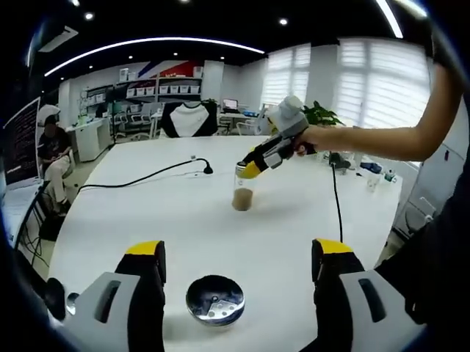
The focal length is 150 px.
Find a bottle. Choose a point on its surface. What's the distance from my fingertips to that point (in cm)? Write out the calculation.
Where the fingertips would meet: pixel (237, 234), depth ≈ 12.4 cm
Bottle: pixel (242, 201), depth ≈ 39.7 cm
Forward = object depth - fingertip depth = 39.7 - 12.4 = 27.3 cm
Right of the fingertips ≈ 0.9 cm
Down from the fingertips ≈ 1.9 cm
Straight-line distance = √(forward² + right² + down²) = √(27.3² + 0.9² + 1.9²) = 27.4 cm
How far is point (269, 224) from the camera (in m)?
0.37
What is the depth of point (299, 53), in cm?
239.7
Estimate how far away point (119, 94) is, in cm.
227.7
